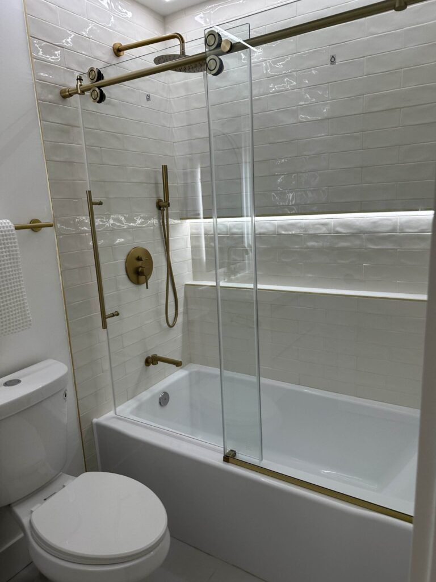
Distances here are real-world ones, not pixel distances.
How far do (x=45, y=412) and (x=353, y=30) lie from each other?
83.5 inches

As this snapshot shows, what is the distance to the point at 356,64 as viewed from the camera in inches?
75.0

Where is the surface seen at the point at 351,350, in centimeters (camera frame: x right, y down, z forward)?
(68, 30, 210)

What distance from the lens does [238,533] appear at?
1.75m

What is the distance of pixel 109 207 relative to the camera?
2.08 meters

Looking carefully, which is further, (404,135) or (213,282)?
(213,282)

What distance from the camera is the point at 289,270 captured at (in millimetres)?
2238

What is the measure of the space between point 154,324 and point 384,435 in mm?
1316

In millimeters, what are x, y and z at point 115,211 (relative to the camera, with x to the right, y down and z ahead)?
(-522, -403, 2102)

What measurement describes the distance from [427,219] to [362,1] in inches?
41.5

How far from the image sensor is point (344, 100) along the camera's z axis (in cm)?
196

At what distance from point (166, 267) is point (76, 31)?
3.97 feet

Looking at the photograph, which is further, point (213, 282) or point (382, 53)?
point (213, 282)

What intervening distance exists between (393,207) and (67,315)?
1.64m

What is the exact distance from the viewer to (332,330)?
2133 mm

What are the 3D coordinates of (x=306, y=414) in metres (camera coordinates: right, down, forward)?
(0.48, 0.66, 2.22)

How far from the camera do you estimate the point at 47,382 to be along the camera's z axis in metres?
1.67

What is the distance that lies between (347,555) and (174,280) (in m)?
1.52

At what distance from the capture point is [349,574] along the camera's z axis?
1.50 metres

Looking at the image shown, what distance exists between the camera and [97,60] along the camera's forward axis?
2.04 meters

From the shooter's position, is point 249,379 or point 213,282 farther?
point 213,282
